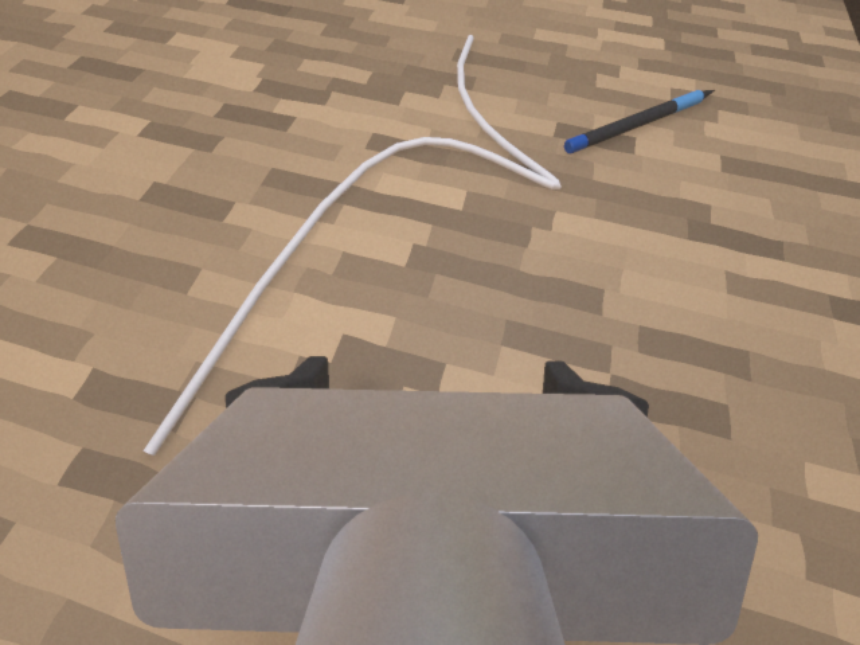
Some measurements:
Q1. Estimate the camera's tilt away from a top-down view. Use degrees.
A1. 29

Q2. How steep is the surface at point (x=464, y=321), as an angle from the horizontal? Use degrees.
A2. 0

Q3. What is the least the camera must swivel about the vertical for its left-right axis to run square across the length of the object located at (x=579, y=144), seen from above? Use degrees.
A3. 59

